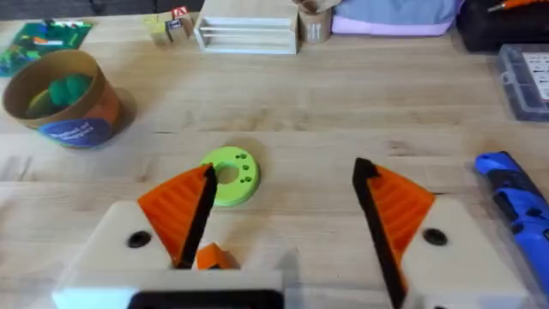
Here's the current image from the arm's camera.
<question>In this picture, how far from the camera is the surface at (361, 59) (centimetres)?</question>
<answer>about 56.1 centimetres</answer>
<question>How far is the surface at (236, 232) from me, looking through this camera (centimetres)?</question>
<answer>about 42.1 centimetres</answer>
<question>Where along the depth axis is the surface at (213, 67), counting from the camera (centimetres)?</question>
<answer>about 58.5 centimetres</answer>
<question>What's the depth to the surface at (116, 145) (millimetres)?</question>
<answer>about 512 millimetres</answer>
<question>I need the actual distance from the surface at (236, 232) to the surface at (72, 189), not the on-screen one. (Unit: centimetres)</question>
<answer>about 26.8 centimetres</answer>
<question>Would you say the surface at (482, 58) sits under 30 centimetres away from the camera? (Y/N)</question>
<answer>N</answer>
